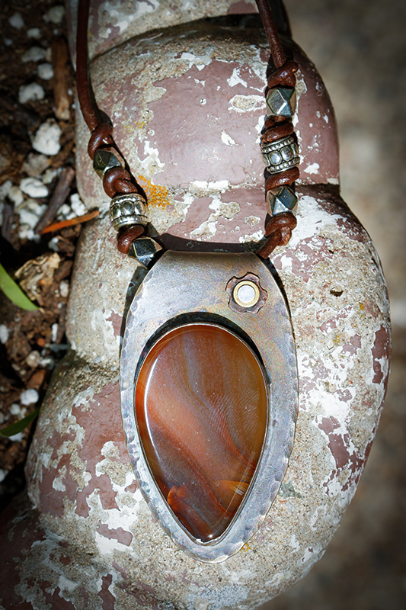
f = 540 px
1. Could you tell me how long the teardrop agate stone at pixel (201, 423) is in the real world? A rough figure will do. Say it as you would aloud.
Four centimetres
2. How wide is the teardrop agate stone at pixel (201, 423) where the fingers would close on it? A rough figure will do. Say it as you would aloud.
Two centimetres
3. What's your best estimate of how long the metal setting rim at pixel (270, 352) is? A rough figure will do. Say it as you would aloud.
Five centimetres
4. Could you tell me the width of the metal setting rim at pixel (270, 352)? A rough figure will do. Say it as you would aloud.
Three centimetres
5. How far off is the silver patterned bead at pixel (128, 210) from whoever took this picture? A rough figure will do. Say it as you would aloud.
Ten centimetres
